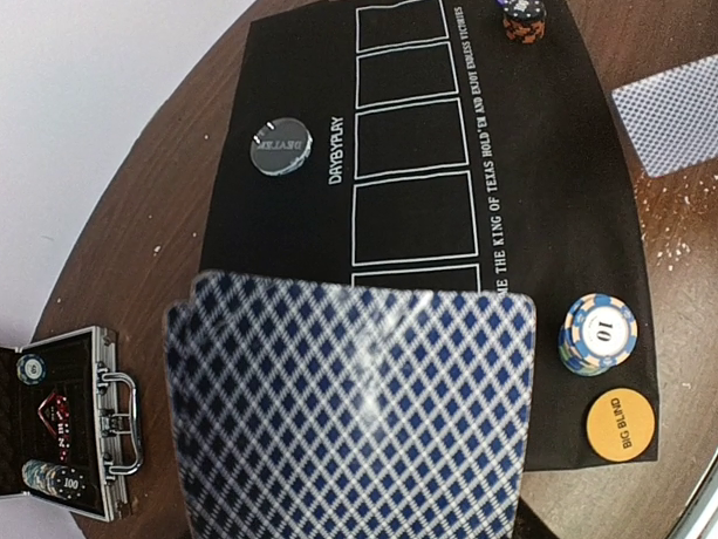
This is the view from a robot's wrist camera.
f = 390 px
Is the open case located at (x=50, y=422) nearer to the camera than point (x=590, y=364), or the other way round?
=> point (x=590, y=364)
